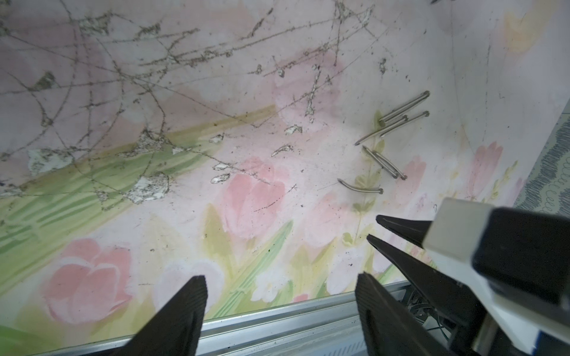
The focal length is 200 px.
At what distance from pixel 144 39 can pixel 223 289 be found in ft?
0.646

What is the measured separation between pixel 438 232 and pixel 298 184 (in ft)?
0.380

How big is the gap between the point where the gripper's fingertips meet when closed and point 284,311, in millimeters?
182

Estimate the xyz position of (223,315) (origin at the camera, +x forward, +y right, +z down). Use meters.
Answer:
(0.204, -0.059, 0.136)

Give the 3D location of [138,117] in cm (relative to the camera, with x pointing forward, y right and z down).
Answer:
(12.7, -9.1, -3.3)

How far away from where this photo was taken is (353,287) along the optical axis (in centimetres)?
29.3

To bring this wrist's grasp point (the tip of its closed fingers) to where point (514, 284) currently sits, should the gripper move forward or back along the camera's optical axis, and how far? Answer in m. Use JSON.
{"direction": "back", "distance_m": 0.020}

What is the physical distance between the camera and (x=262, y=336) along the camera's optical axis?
0.783 ft

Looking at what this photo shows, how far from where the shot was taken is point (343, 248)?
256 millimetres

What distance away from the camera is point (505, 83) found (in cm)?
30.4

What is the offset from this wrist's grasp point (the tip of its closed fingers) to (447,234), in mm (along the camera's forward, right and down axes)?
(1, 80, -23)

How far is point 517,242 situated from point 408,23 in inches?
7.95

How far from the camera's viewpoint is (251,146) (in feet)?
0.540

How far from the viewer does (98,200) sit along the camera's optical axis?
0.430 ft

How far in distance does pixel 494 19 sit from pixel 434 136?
5.80 inches

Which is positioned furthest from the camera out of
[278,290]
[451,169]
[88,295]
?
[451,169]

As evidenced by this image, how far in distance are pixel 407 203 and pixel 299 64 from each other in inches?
9.56

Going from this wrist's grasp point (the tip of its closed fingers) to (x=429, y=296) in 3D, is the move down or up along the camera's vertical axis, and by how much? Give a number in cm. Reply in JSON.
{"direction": "down", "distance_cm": 3.4}

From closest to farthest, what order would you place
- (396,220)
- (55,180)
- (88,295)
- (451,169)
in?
(55,180) → (88,295) → (396,220) → (451,169)

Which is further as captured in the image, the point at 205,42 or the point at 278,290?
the point at 278,290

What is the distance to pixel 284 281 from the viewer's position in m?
0.228

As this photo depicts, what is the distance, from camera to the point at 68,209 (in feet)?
0.413

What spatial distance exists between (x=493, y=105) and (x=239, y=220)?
41.1cm

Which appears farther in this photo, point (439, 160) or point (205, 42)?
point (439, 160)

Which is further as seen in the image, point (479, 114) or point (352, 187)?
point (479, 114)

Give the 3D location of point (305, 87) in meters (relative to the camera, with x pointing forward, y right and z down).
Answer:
(0.169, 0.020, -0.068)

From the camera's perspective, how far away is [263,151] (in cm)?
17.0
